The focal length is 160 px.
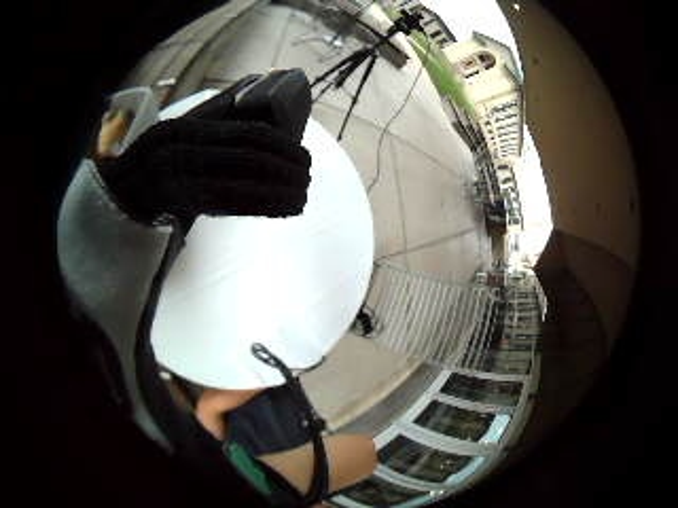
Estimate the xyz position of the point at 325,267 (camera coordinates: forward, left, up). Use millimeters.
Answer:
(414, 50, -61)

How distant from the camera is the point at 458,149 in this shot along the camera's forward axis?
348.8cm

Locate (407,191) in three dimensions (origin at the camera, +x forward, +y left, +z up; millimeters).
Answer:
(1977, -843, 703)

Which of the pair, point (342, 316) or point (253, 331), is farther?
point (342, 316)

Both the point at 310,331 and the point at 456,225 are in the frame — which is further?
the point at 456,225

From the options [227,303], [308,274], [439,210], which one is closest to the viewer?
[227,303]

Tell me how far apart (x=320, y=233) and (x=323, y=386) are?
166.9 centimetres

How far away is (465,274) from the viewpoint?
304.8cm

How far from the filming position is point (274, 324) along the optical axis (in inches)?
13.00

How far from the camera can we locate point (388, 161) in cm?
181.9

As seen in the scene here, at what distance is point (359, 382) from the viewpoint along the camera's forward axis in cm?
146.5

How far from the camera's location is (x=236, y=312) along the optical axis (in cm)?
28.8

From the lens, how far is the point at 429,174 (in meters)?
2.335

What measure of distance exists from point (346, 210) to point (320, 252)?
0.489 feet

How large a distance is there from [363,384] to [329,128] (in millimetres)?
2866

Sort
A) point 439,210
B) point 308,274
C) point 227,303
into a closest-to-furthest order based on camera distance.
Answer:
point 227,303
point 308,274
point 439,210

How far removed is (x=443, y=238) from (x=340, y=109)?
2470 millimetres

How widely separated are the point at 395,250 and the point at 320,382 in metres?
1.602

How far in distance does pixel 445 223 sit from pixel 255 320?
3.046 meters

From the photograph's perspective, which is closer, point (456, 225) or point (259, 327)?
point (259, 327)

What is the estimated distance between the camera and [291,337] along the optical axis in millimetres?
348

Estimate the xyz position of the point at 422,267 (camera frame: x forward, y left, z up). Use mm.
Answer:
(2075, -1090, -326)

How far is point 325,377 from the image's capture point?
126.0cm
